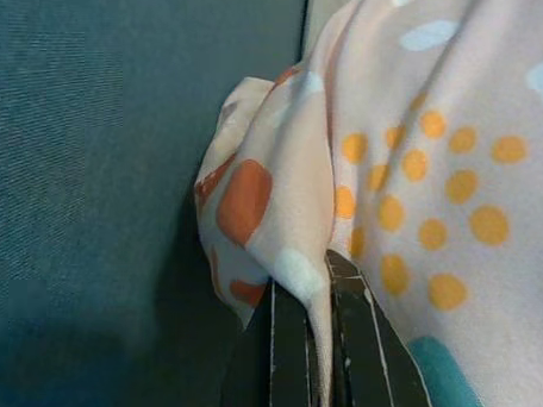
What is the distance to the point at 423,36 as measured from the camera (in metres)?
0.135

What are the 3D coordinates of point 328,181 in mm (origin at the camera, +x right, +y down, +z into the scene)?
(13, -5, 111)

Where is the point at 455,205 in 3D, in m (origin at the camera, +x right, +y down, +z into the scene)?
(0.038, 0.000, 0.098)

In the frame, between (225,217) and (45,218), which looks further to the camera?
(45,218)

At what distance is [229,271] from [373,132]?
0.164 feet

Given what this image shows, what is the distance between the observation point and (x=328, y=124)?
0.125 metres

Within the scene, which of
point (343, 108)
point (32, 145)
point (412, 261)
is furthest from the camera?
point (32, 145)

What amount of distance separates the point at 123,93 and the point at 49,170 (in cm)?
5.8

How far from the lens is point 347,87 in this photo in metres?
0.130

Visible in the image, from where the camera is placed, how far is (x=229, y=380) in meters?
0.070

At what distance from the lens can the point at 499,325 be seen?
83 millimetres

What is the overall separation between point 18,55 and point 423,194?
0.480 feet

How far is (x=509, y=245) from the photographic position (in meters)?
0.089

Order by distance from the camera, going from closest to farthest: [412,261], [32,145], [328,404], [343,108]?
[328,404] < [412,261] < [343,108] < [32,145]

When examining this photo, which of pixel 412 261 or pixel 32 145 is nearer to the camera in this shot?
pixel 412 261

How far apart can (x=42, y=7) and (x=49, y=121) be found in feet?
0.135

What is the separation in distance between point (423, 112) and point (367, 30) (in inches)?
1.72

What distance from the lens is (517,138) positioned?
3.83 inches

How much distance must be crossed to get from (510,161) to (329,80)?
57 millimetres

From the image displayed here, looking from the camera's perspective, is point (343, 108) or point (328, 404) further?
point (343, 108)

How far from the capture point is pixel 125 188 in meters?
0.228

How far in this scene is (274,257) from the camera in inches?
3.45

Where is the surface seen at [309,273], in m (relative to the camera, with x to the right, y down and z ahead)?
(0.006, 0.012, 0.083)
